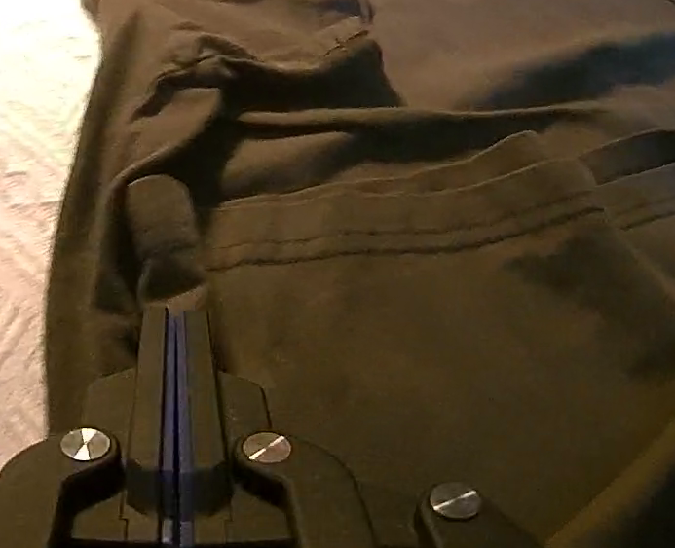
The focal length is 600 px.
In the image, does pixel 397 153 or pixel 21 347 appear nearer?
pixel 21 347

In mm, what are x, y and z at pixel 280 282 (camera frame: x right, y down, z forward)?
(-15, 2, 160)

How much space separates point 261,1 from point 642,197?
16.5cm

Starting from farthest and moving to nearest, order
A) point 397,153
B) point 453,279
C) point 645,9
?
1. point 645,9
2. point 397,153
3. point 453,279

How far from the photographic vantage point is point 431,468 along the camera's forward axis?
0.468 ft

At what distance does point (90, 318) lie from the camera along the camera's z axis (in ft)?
0.45

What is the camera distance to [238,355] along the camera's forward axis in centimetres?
14.8

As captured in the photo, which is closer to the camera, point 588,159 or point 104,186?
point 104,186

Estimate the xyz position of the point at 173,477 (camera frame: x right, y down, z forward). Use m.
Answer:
(-0.022, 0.030, 0.081)

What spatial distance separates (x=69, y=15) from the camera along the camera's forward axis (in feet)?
0.67

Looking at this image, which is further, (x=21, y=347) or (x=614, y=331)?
(x=614, y=331)

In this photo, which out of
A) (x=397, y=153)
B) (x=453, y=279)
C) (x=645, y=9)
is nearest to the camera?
(x=453, y=279)

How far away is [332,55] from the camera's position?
0.638 feet

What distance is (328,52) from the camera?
196 mm

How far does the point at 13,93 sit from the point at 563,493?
0.705 ft

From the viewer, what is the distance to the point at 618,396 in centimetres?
16.2

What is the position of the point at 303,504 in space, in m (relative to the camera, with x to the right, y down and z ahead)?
(-0.003, 0.030, 0.074)

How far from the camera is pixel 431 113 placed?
0.634 ft

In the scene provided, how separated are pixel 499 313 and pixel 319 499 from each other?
0.10m

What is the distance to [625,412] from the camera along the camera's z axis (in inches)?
6.30

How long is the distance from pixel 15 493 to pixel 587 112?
22.9 cm

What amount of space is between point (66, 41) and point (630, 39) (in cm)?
24.8

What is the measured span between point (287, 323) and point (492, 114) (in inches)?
4.21
